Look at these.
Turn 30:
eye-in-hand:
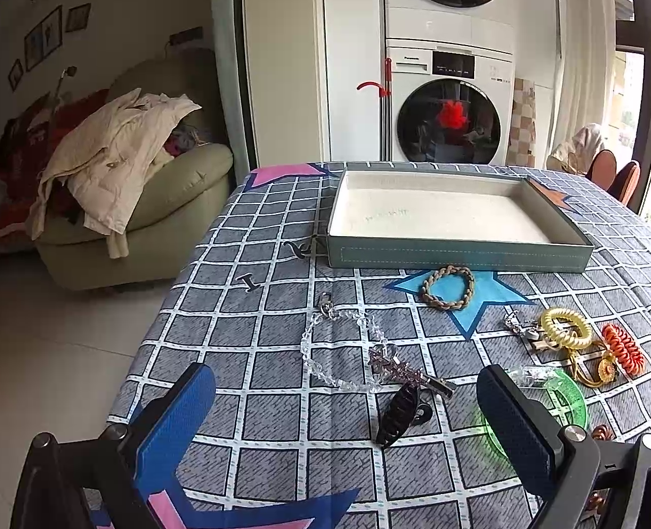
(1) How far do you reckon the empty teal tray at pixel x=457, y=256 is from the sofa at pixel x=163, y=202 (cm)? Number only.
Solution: 91.2
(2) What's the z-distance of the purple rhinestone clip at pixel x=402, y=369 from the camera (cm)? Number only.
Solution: 19.0
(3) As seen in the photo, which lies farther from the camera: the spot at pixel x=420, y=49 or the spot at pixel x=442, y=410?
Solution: spot at pixel x=420, y=49
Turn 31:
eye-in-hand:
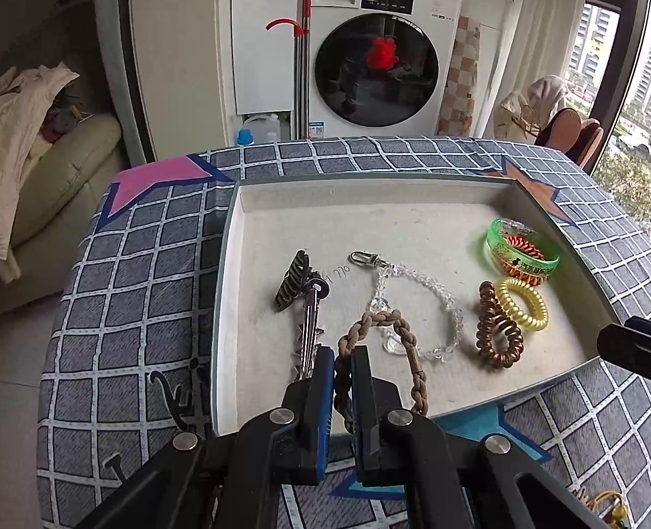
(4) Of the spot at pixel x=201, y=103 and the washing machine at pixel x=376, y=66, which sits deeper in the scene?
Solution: washing machine at pixel x=376, y=66
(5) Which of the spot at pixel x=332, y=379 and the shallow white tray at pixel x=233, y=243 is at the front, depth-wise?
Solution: spot at pixel x=332, y=379
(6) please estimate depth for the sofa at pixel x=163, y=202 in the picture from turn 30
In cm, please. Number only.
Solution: 89.5
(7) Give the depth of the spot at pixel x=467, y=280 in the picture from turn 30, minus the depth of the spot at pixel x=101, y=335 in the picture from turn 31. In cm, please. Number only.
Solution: 7.8
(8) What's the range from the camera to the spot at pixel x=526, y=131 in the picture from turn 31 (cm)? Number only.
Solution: 84.3
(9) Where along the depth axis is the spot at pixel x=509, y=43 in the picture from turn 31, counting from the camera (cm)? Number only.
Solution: 103.2
